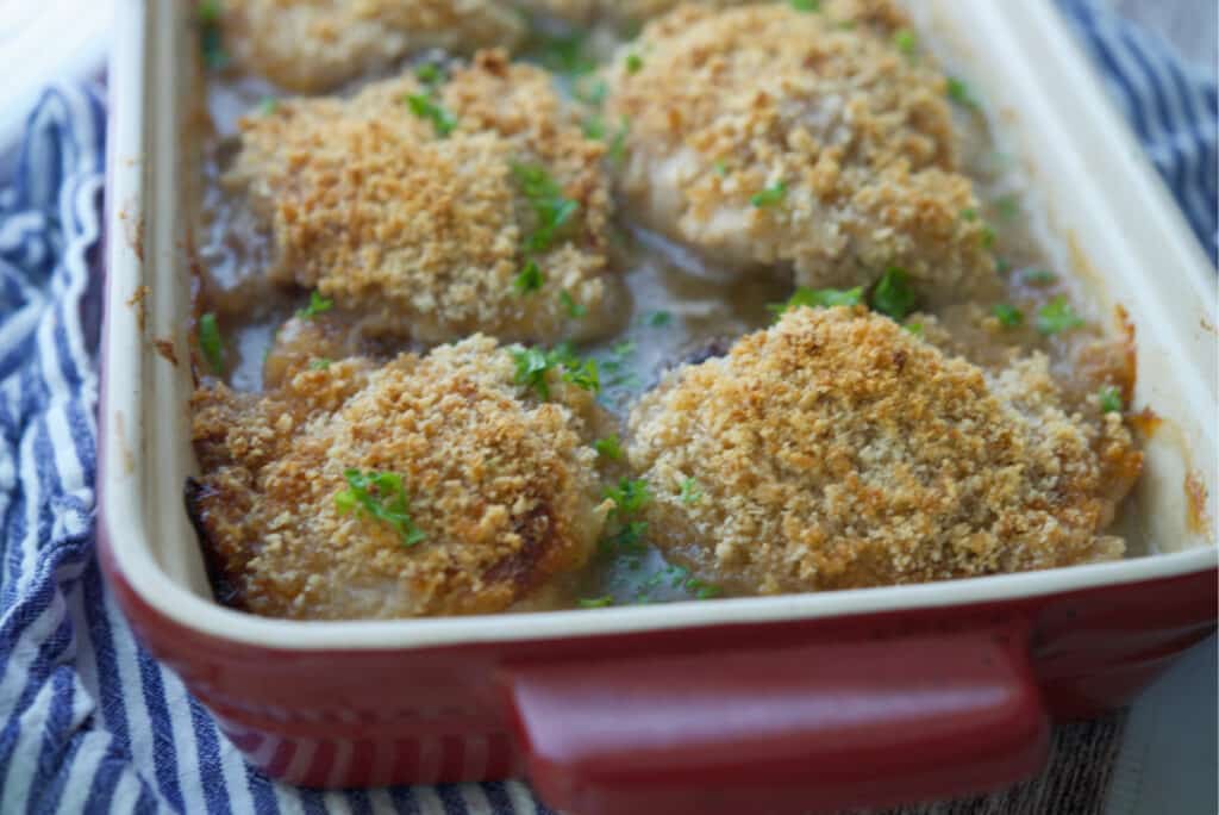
the browned breadcrumb crust at (870, 461) distance to camera	39.1cm
the chopped parsley garnish at (818, 299) distance to camera	43.6cm
the point at (741, 254) distance to camera	44.9cm
the point at (851, 104) distance to camera	45.4cm
the point at (608, 672) distance to camera	34.5cm
the point at (1006, 56) distance to camera	48.2cm
